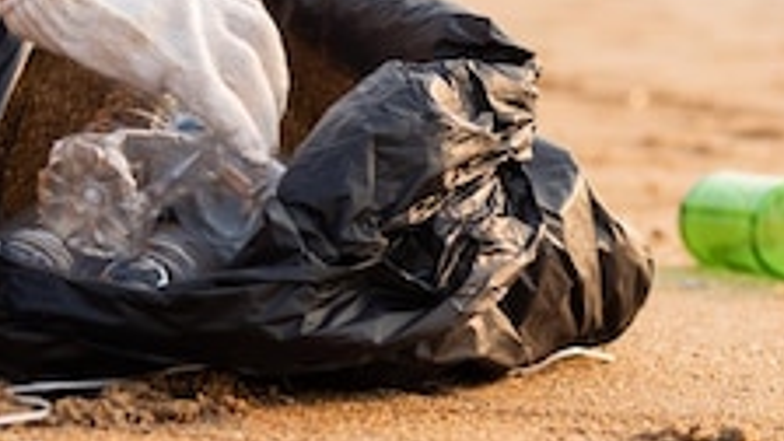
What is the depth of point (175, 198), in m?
2.498
